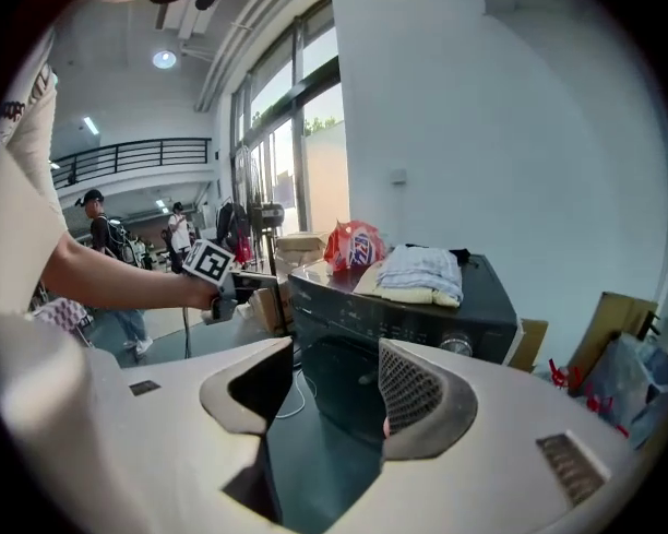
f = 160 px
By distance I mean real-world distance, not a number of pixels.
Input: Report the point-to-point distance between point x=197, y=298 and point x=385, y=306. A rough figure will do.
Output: around 37 cm
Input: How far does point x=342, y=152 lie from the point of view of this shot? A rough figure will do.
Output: around 143 cm
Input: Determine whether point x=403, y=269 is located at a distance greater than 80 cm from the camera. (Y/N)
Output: N
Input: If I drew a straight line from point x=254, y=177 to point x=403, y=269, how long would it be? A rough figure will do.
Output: around 318 cm
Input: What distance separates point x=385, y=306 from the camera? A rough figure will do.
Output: around 31 cm
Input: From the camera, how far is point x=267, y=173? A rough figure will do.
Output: around 228 cm
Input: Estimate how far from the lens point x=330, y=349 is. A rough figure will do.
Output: around 45 cm
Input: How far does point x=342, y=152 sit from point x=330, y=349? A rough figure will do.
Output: around 170 cm
